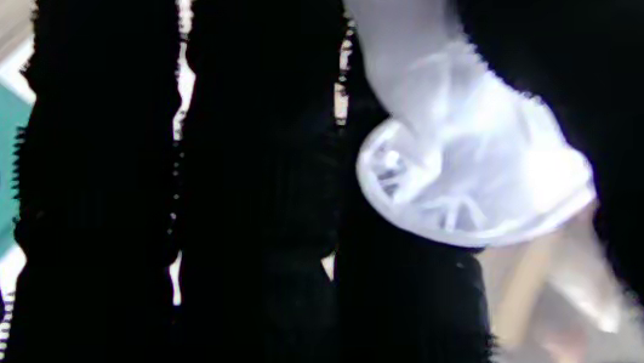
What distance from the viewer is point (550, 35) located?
7.3 cm

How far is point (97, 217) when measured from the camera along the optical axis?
95mm

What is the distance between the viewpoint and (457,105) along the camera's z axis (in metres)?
0.098

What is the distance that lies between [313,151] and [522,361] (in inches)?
33.21

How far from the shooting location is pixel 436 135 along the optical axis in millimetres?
101

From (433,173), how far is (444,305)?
0.020 m

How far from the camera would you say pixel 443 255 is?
110 mm

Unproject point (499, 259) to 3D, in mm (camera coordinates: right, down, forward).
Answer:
(221, 94, 902)

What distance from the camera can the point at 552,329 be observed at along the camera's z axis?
3.017 feet

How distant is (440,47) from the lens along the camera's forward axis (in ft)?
0.308

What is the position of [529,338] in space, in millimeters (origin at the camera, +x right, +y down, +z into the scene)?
(252, 188, 896)

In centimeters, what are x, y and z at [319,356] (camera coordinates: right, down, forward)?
(-0.1, 2.4, 9.9)

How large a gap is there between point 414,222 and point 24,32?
2.060 ft

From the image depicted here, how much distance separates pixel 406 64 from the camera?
9.5 centimetres

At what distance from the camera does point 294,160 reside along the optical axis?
0.099 meters
